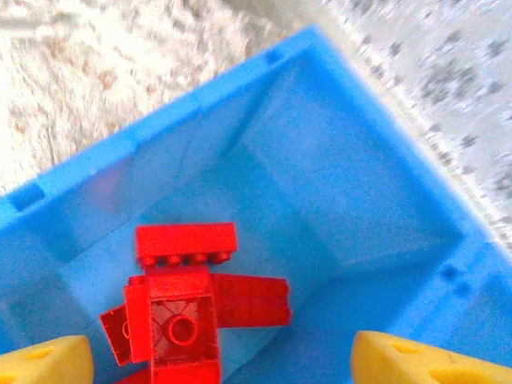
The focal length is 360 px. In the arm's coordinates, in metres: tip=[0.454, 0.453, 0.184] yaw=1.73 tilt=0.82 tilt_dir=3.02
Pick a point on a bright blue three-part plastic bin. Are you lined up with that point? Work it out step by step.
Bright blue three-part plastic bin: pixel (337, 159)
Spot straight below the gripper: (173, 347)
Error right in the picture ≈ 0.095 m
Error up in the picture ≈ 0.104 m
Picture right, in the arm's axes = (cos(yaw), sin(yaw)) = (cos(1.73), sin(1.73)) = (-0.159, 0.987)
Picture up, in the arm's axes = (-sin(yaw), cos(yaw)) = (-0.987, -0.159)
Move = error right × picture right + error up × picture up = 0.095 × (-0.159, 0.987) + 0.104 × (-0.987, -0.159) = (-0.118, 0.077) m
Target = tip + move = (0.454, 0.453) + (-0.118, 0.077) = (0.336, 0.530) m
Distance to move = √((-0.118)² + 0.077²) = 0.141 m
Lined up (within 0.02 m)? 0.141 ≥ 0.02, so no
